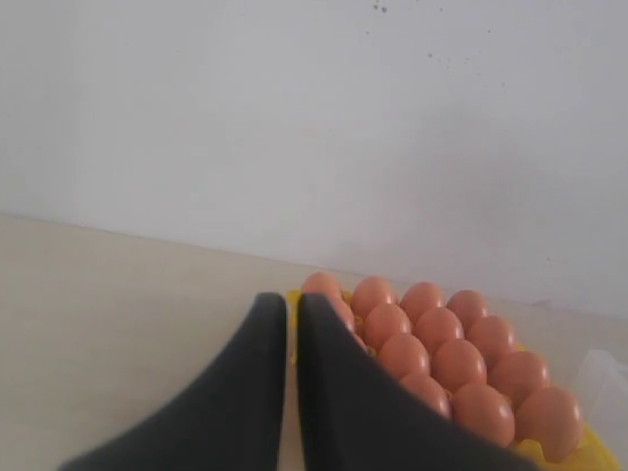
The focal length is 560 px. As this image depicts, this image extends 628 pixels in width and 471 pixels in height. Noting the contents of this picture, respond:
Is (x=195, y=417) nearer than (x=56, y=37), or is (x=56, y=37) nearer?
(x=195, y=417)

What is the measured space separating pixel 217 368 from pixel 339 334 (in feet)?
0.079

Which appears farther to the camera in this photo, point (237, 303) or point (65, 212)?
point (65, 212)

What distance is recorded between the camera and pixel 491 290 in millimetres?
737

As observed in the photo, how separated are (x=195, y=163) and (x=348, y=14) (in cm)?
24.7

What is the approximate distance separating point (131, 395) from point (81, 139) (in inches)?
14.26

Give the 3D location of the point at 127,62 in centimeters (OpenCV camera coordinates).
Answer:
(-20.9, -19.3, 61.4)

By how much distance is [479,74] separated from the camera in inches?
23.97

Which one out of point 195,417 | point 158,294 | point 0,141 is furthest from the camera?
point 0,141

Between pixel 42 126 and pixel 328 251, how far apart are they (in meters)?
0.377

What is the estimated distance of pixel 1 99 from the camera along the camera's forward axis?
2.105 ft

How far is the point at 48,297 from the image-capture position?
1.759ft

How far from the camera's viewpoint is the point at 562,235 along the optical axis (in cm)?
69.7

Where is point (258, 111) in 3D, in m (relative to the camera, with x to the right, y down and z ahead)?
(-0.064, -0.142, 0.634)

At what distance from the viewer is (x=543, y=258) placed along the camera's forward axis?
2.333ft

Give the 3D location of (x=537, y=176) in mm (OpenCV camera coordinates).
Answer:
(259, -69, 661)

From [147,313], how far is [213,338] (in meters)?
0.077

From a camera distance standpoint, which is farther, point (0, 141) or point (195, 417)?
point (0, 141)

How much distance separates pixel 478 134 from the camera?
0.640 meters

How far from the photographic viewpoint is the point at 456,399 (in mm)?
381

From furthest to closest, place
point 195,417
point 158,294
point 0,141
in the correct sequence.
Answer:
point 0,141 → point 158,294 → point 195,417

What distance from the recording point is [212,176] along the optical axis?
674mm

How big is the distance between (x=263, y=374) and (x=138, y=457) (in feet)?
0.089
